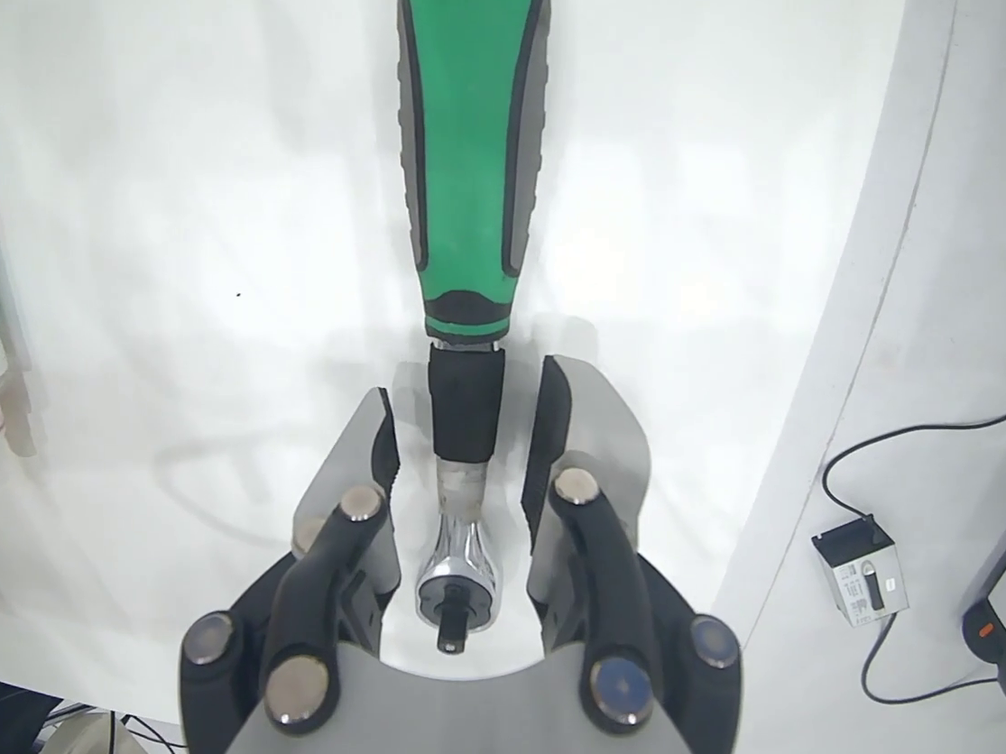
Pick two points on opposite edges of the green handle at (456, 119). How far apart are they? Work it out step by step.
True size ≈ 2.8 cm
Endpoints: (401, 119), (542, 119)
Size in the image = 542 − 401 = 141 px
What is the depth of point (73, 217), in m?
0.122
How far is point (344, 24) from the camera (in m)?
0.097
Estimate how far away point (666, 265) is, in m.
0.117
